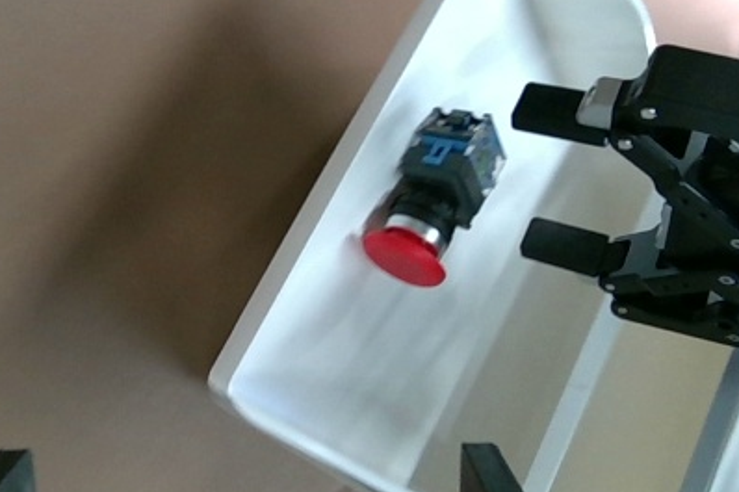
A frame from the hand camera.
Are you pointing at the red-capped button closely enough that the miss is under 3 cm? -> nope
